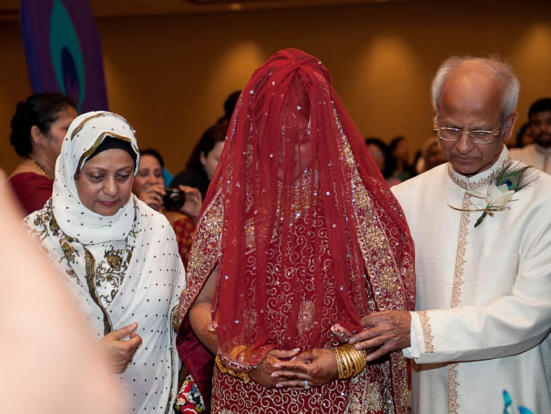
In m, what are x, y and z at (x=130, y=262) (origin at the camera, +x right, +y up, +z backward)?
(-0.47, -0.18, -2.02)

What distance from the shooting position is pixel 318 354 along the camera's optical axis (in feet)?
5.46

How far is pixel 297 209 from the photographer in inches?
69.7

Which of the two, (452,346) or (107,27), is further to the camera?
(107,27)

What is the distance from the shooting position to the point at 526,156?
4841 mm

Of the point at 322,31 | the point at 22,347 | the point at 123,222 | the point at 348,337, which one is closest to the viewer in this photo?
the point at 22,347

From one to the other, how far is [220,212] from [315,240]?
293 mm

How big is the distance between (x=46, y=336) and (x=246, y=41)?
8.71 meters

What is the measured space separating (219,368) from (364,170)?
724 millimetres

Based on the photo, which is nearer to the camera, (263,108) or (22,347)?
(22,347)

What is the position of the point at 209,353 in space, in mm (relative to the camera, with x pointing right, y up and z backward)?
(-213, -474, -2018)

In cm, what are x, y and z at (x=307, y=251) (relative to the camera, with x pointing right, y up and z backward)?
(9, -12, -176)

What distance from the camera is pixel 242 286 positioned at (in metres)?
1.74

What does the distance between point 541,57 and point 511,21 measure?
24.6 inches

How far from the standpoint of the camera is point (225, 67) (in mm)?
8868

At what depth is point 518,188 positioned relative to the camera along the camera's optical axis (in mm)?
1828

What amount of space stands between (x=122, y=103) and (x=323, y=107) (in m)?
7.86

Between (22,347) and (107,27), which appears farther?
(107,27)

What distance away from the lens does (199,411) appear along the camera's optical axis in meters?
2.01

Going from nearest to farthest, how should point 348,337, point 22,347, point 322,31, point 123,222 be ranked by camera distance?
point 22,347, point 348,337, point 123,222, point 322,31

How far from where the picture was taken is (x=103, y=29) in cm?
907

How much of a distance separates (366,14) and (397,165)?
7.81ft

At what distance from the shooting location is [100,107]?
3719mm
